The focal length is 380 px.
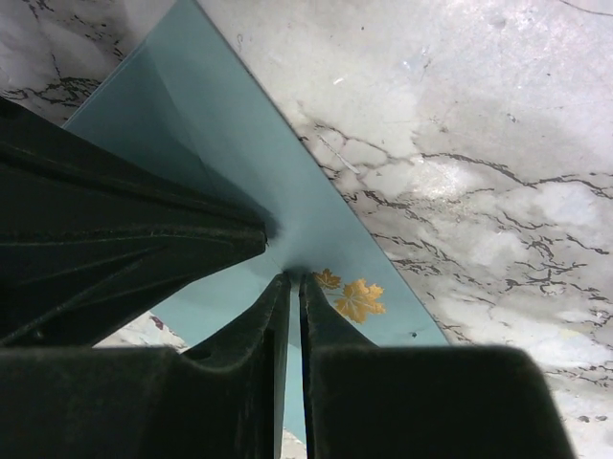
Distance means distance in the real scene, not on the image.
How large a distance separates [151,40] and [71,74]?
32 mm

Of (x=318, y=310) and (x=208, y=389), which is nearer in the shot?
(x=208, y=389)

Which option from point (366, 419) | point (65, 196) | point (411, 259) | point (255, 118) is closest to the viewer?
point (366, 419)

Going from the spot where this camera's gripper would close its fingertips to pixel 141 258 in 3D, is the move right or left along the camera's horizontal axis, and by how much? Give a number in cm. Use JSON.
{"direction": "left", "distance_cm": 4.2}

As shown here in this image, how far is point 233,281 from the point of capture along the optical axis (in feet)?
0.519

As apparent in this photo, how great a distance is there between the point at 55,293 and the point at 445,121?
120mm

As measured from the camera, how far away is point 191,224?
10.8 centimetres

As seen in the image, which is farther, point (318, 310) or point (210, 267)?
point (210, 267)

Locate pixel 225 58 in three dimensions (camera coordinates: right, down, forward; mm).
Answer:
(-24, -51, 109)

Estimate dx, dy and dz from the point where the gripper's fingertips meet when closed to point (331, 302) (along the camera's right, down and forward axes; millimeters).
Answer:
(15, 10, 7)

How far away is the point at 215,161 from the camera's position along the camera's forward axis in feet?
0.419

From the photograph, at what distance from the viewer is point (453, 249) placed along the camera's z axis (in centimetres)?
13.5

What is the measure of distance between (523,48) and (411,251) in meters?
0.071

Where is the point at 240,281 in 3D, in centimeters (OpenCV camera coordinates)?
(-2.9, 2.1, 15.7)

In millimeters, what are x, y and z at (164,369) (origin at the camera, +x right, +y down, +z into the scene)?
(-15, 14, 38)

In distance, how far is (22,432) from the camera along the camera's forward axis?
30 mm

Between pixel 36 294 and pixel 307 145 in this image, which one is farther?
pixel 307 145

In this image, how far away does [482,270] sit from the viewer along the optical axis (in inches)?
5.43

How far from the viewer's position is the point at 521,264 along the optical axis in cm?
13.4

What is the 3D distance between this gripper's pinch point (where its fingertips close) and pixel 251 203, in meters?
0.036

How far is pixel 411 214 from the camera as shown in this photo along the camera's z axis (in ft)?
0.425

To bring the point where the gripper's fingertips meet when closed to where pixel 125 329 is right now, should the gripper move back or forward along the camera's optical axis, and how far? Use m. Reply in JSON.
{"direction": "forward", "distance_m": 0.041}

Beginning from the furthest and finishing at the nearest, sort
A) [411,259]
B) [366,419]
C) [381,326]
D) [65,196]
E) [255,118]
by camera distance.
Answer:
1. [381,326]
2. [411,259]
3. [255,118]
4. [65,196]
5. [366,419]

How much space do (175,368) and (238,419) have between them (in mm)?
30

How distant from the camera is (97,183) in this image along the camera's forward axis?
0.306 ft

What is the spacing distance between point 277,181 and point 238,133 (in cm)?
2.0

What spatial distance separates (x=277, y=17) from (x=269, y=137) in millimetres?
34
